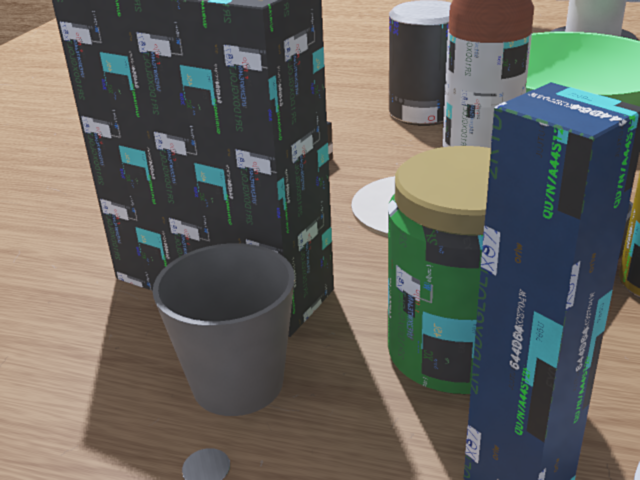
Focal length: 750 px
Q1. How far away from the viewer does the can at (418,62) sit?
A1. The range from the camera to the can at (418,62) is 0.733 metres.

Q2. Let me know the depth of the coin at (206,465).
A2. The coin at (206,465) is at a depth of 0.400 metres.

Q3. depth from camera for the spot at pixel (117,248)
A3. The camera is separated from the spot at pixel (117,248) by 0.538 metres.

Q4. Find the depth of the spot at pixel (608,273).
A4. The depth of the spot at pixel (608,273) is 0.303 metres.

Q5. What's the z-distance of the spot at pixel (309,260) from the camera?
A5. The depth of the spot at pixel (309,260) is 0.488 metres.

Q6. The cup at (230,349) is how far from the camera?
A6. In camera coordinates, the cup at (230,349) has a depth of 0.395 metres.

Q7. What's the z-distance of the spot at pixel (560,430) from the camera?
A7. The spot at pixel (560,430) appears at a camera distance of 0.335 metres.

